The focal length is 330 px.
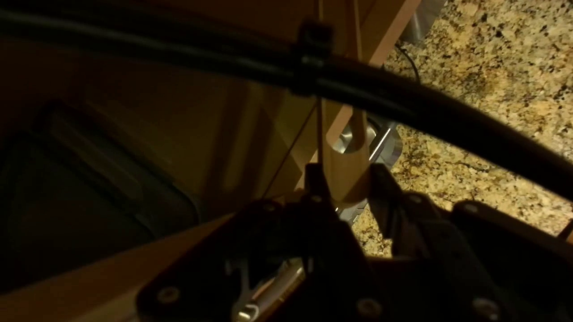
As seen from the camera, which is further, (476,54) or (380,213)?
(476,54)

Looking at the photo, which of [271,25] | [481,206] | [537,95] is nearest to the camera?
[481,206]

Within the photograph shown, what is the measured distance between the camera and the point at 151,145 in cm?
31.2

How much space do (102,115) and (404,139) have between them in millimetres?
592

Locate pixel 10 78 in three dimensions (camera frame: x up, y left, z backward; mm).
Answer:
(78, 260, -307)

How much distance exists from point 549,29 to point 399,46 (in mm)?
266

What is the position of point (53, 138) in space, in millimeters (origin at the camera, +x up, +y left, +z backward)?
(23, 230, -321)

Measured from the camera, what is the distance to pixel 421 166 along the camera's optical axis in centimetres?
71.2

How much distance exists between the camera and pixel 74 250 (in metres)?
0.325

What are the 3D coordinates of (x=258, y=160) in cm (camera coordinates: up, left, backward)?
(0.1, 2.6, -28.4)

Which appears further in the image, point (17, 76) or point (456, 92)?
point (456, 92)

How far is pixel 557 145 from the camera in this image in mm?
616

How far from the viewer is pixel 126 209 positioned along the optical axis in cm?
30.9

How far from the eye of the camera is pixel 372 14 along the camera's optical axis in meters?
0.243

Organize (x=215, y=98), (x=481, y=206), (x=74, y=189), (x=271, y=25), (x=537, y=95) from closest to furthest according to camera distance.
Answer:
(x=481, y=206), (x=271, y=25), (x=215, y=98), (x=74, y=189), (x=537, y=95)

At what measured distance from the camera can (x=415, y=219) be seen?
0.370 ft

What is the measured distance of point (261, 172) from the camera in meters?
0.284

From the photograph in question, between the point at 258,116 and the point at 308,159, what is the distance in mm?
57

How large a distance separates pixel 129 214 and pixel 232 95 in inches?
5.86

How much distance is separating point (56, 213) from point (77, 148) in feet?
0.230

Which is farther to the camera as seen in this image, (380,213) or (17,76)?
(17,76)

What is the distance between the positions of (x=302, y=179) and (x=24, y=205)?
11.14 inches

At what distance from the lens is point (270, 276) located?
123 millimetres
